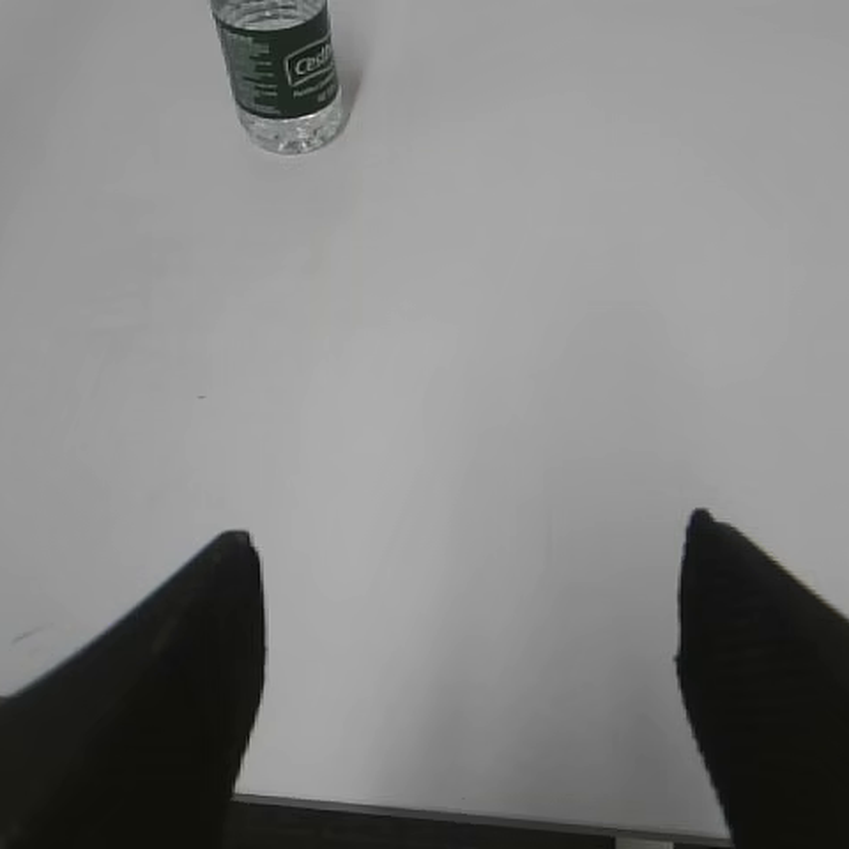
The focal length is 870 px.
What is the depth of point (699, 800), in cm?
31.2
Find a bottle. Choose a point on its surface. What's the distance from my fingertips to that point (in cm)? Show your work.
Where the fingertips would meet: pixel (472, 575), depth ≈ 12.1 cm
Bottle: pixel (280, 69), depth ≈ 46.3 cm
Ahead = object depth − fingertip depth = 46.3 − 12.1 = 34.2 cm
Right of the fingertips ≈ -10.5 cm
Down from the fingertips ≈ -19.7 cm
Distance = √(ahead² + right² + down²) = √(34.2² + (-10.5)² + (-19.7)²) = 40.8 cm
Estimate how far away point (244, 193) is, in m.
0.488
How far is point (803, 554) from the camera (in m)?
0.367
